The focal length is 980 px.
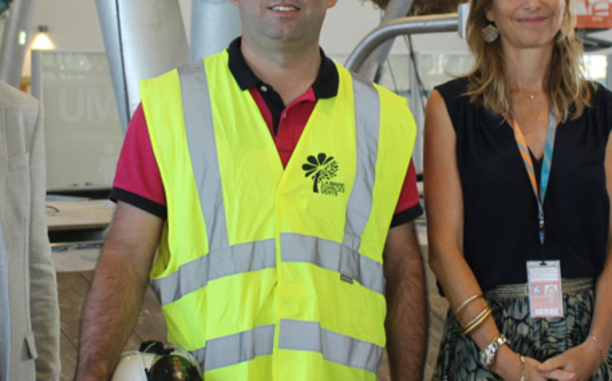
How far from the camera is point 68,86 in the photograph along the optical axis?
47.6 ft

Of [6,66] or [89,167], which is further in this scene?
[89,167]

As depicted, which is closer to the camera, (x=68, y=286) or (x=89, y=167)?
(x=68, y=286)

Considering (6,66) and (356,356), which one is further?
(6,66)

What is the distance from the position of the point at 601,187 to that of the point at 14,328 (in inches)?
53.0

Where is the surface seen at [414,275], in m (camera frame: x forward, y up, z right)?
(2.10, -0.18, 0.23)

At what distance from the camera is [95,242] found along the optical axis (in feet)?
16.3

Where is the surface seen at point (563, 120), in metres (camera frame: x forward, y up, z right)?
(2.27, 0.16, 0.60)

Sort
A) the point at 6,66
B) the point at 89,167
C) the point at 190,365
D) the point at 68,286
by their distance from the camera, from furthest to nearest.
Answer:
the point at 89,167 > the point at 6,66 > the point at 68,286 > the point at 190,365

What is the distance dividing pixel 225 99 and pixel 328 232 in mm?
336

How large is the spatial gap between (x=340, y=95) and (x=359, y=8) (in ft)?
44.8

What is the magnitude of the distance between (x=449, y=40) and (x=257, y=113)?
14659 millimetres

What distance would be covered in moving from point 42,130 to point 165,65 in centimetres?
111

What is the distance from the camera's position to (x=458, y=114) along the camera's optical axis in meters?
2.29

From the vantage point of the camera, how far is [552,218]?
2.22 metres

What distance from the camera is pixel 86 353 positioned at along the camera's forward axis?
6.24 ft

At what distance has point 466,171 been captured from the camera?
7.41 ft

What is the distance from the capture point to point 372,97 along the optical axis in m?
2.09

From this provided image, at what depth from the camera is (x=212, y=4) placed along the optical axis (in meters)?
3.05

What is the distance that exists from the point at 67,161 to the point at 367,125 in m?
12.9

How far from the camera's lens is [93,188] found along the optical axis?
993cm

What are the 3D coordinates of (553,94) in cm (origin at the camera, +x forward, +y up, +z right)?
(231, 23, 59)

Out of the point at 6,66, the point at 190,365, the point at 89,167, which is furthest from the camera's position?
the point at 89,167
